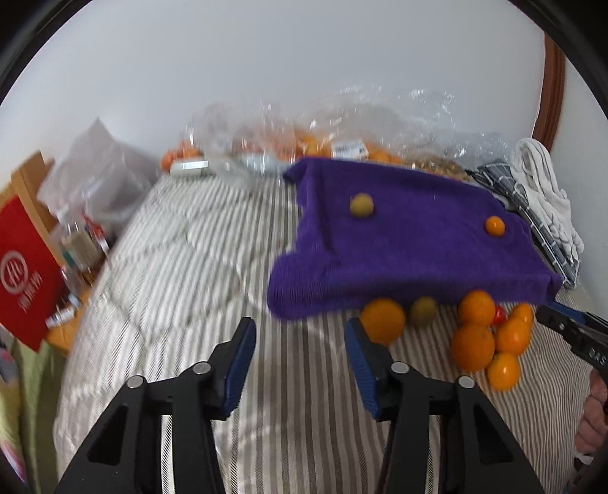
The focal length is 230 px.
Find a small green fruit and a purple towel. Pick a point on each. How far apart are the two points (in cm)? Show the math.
Small green fruit: at (361, 205), depth ≈ 24.7 cm
Purple towel: at (410, 247), depth ≈ 23.4 cm
Difference in the image plane ≈ 7.0 cm
Depth difference = 24.7 − 23.4 = 1.3 cm
Total distance = √(difference in the image plane² + depth difference²) = √(7.0² + 1.3²) = 7.1 cm
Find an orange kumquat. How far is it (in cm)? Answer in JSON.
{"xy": [495, 225], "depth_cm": 25.0}
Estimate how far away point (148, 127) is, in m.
0.361
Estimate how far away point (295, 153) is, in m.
0.307
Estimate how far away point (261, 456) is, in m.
0.107
